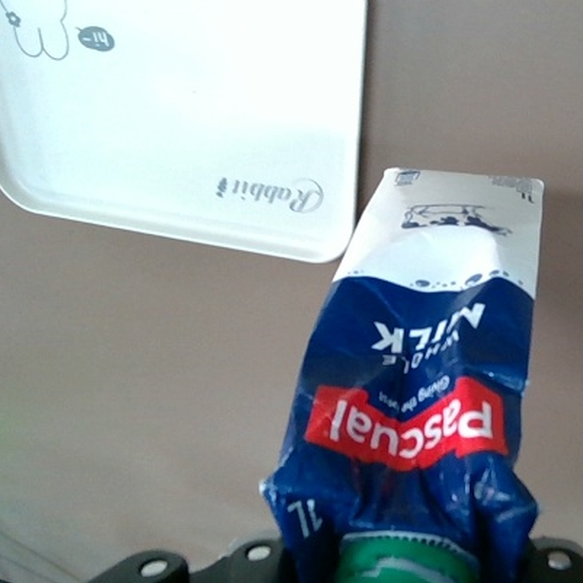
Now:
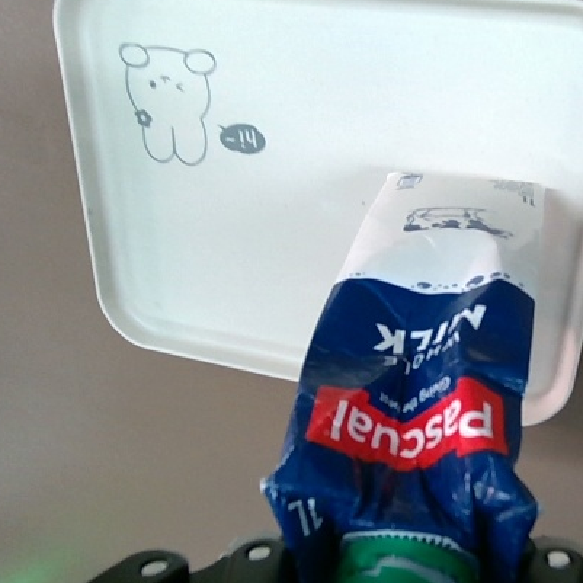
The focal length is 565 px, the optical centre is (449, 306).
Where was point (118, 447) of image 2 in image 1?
[23, 302]
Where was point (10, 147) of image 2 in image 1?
out of view
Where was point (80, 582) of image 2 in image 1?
[2, 425]
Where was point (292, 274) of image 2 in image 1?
[147, 149]
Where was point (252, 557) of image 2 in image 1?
on the gripper
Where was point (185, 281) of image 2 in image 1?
[64, 157]
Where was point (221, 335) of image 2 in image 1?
[97, 202]
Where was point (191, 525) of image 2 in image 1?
[89, 366]
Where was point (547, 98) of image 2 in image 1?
[314, 10]
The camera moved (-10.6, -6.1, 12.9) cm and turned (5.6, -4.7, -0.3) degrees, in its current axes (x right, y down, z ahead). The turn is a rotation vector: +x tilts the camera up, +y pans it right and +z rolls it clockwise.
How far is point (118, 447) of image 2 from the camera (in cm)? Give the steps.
In image 1: (23, 302)
Lens distortion: too large to triangulate
Depth ≈ 43.2 cm
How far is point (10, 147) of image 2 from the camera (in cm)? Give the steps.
In image 1: out of view, so can't triangulate
Depth ≈ 35.9 cm
